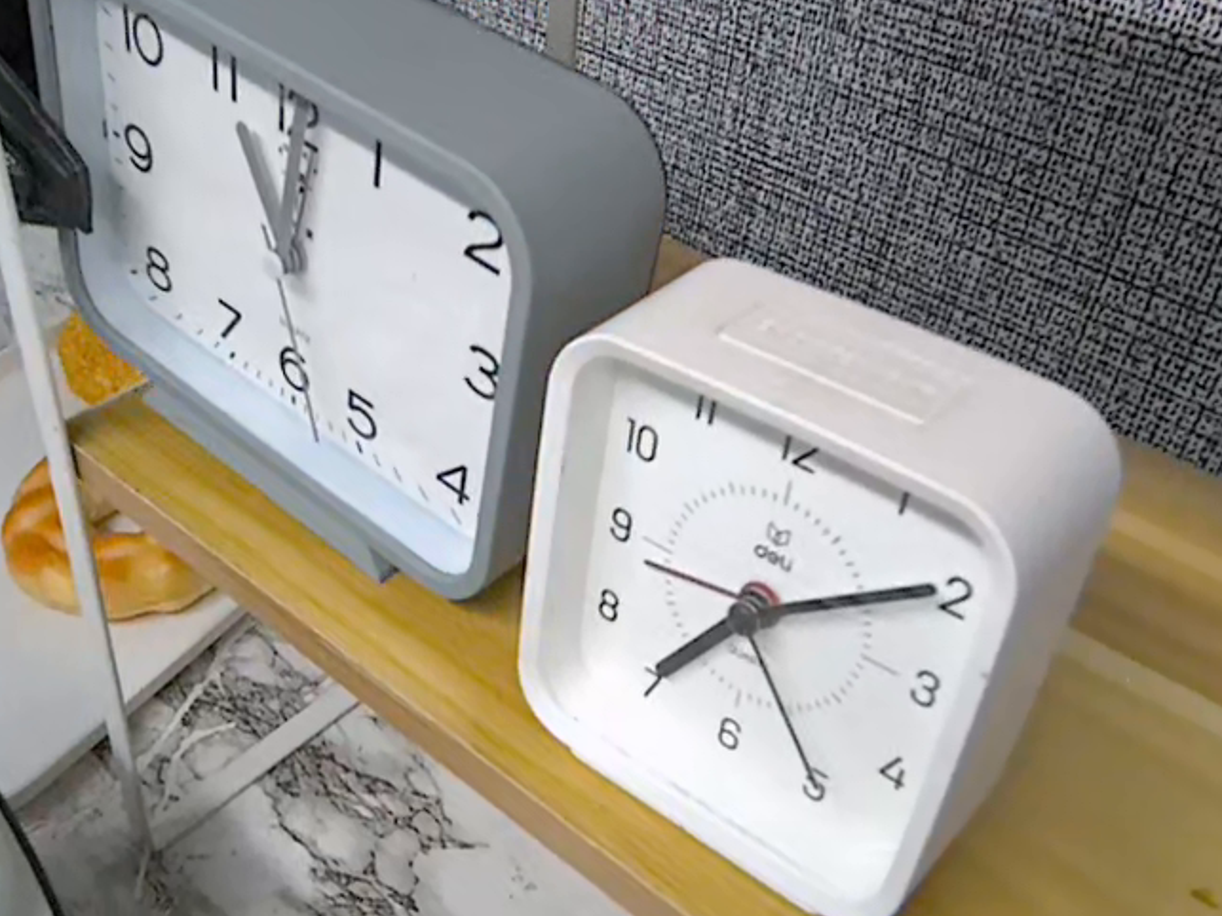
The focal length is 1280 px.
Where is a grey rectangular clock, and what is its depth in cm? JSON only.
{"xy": [375, 200], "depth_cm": 25.2}
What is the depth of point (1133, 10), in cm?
49.3
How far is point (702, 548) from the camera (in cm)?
23.0
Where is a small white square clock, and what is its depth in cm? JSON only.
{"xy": [818, 502], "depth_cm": 21.0}
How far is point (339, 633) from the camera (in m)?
0.295
